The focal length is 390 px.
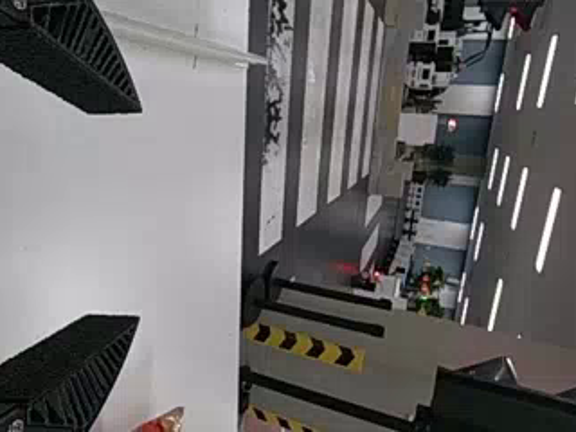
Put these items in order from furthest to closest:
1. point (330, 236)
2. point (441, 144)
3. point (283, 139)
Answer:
point (441, 144)
point (330, 236)
point (283, 139)

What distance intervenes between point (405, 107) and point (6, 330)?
370.47 inches

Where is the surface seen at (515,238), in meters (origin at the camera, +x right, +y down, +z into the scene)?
(4.348, 0.431, 7.524)

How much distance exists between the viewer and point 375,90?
5.845 metres

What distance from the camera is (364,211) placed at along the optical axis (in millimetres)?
6660

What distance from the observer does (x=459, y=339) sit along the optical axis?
8.904 ft

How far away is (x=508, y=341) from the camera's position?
272.1 cm

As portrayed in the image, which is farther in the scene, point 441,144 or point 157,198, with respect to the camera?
point 441,144

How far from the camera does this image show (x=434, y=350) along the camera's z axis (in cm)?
256.5

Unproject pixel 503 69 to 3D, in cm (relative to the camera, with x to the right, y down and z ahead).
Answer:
(694.4, -475.3, 1266.2)

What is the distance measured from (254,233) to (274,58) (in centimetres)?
111.4

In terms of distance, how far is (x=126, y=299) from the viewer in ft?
1.413

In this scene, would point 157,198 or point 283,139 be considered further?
point 283,139

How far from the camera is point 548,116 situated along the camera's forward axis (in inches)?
263.00

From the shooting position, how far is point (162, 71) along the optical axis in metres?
0.428

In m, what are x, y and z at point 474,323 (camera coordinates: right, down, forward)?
(4.743, 2.736, 10.027)

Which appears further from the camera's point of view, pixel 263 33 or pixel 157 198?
pixel 263 33

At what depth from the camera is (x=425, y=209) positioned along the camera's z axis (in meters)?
14.189

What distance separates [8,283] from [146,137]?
19.7 cm

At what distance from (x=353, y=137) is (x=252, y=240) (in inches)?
112.54

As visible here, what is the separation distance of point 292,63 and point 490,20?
427.2 cm

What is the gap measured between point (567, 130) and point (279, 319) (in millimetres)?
5239

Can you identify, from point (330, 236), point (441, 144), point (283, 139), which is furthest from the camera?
point (441, 144)
